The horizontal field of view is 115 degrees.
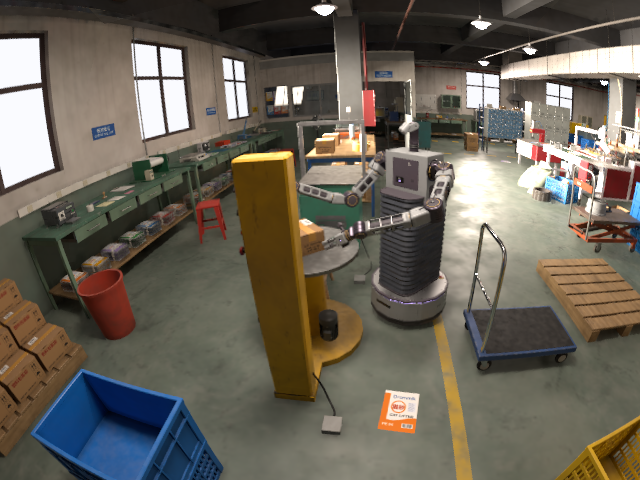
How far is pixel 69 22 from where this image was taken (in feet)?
7.304

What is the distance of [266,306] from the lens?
1.402 meters

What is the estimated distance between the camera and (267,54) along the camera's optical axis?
897.3 cm

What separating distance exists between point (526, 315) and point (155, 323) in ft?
9.457

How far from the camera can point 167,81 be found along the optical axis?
4.534 meters

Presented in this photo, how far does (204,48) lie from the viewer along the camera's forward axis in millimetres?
5332

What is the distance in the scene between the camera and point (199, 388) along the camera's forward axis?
1.759 metres

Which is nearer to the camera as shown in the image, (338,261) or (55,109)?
(338,261)

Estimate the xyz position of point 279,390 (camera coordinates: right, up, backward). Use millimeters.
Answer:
(-229, -852, -1661)

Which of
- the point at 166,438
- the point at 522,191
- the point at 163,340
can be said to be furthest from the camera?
the point at 522,191

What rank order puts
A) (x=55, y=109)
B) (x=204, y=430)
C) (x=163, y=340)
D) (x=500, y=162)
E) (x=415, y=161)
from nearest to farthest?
(x=204, y=430)
(x=415, y=161)
(x=163, y=340)
(x=55, y=109)
(x=500, y=162)

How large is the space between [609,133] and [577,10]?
3203 mm

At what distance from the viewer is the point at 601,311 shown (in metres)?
1.794

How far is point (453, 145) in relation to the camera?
1020.2 cm

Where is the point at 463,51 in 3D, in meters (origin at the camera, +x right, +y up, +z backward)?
(5.812, 7.635, -10.454)

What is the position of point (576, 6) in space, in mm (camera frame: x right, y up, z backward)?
(5278, 4805, -3748)

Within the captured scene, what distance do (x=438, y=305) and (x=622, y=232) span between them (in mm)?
3364

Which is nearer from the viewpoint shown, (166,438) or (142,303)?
(166,438)

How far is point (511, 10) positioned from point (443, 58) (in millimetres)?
7153

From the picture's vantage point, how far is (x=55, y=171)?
259.4 centimetres

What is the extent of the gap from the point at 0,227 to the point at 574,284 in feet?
17.237

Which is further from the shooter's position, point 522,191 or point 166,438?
point 522,191

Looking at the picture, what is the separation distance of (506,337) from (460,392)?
476 mm
